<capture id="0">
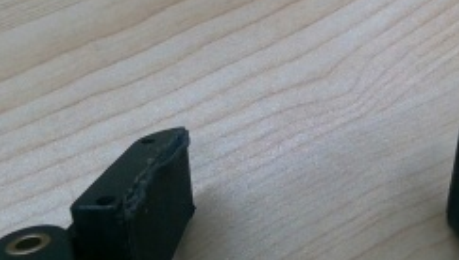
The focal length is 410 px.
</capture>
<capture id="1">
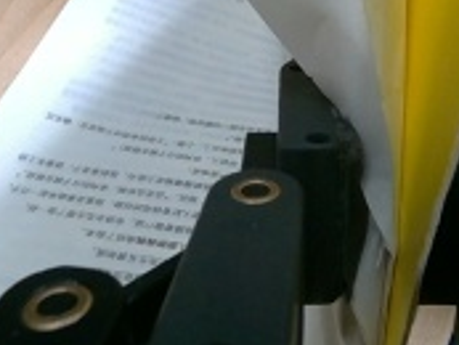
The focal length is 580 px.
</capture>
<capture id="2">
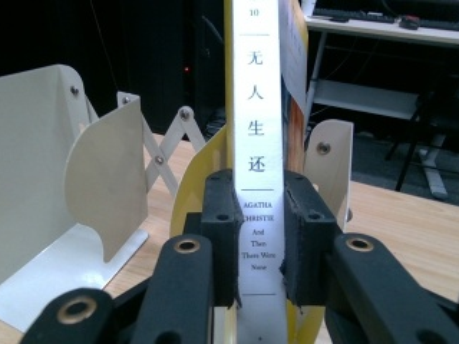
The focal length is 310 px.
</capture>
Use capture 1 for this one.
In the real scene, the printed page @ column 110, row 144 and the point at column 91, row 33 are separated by 5.6 centimetres, point to point.
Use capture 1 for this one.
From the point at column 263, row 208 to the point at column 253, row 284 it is 1.6 centimetres.
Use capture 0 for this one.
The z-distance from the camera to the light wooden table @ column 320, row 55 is 12.6 centimetres.
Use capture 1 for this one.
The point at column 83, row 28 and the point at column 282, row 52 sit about 9.1 centimetres from each other.
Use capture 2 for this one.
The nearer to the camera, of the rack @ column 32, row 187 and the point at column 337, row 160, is the point at column 337, row 160.
